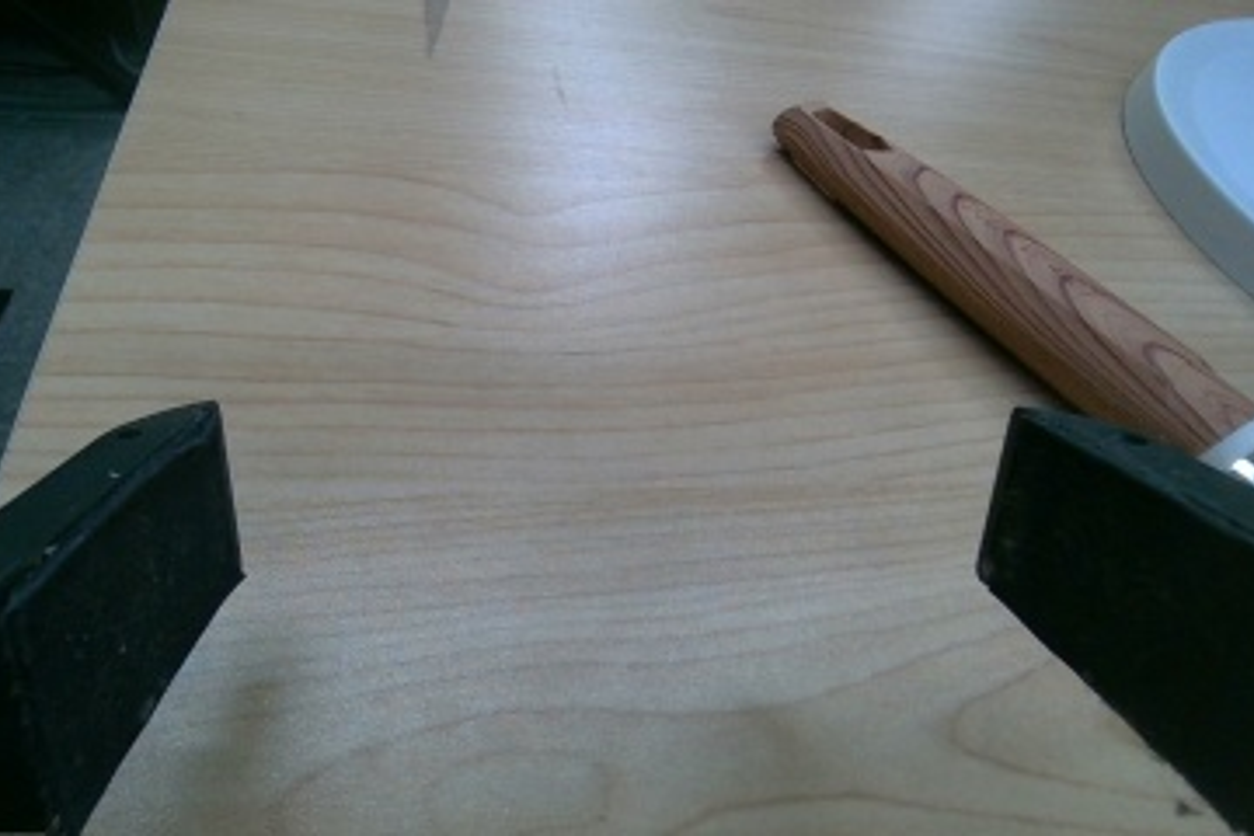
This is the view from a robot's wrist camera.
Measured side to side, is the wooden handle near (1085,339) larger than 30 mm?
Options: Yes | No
No

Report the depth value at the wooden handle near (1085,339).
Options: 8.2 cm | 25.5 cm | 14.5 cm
14.5 cm

